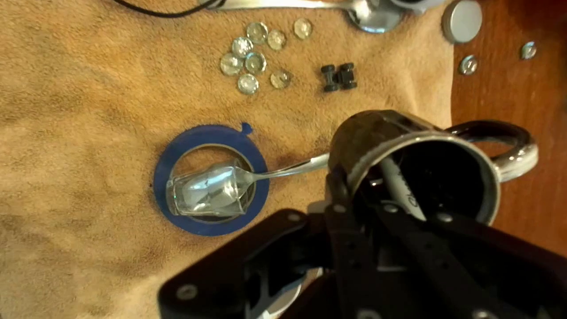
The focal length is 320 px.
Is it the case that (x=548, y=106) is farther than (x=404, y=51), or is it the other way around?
(x=548, y=106)

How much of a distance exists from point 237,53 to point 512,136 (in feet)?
0.741

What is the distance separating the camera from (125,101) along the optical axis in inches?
11.55

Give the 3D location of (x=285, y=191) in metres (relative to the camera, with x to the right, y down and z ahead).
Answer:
(0.000, 0.033, 0.351)

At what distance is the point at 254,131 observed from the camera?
32.4cm

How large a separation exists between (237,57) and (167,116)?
0.085m

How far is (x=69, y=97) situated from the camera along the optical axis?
0.283m

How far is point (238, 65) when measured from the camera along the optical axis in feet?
0.996

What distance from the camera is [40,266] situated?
0.320 meters

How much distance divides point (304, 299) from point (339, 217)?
0.135 feet

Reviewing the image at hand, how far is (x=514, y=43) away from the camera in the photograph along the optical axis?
36.1 cm

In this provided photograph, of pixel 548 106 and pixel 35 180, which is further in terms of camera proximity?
pixel 548 106

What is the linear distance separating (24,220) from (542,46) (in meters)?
0.570

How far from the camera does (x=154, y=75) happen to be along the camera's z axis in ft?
0.962

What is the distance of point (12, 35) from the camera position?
262 mm

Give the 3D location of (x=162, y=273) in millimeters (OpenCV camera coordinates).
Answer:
(-131, 120, 347)

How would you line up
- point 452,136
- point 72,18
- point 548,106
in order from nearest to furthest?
point 452,136, point 72,18, point 548,106

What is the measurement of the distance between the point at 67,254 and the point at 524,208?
550 mm

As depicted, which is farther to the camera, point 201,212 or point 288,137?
point 288,137

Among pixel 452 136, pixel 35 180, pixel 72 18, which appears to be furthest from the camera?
pixel 35 180

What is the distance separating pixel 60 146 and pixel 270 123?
0.630ft

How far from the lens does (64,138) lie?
0.290m

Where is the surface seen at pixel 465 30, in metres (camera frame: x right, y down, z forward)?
(0.186, -0.134, 0.335)
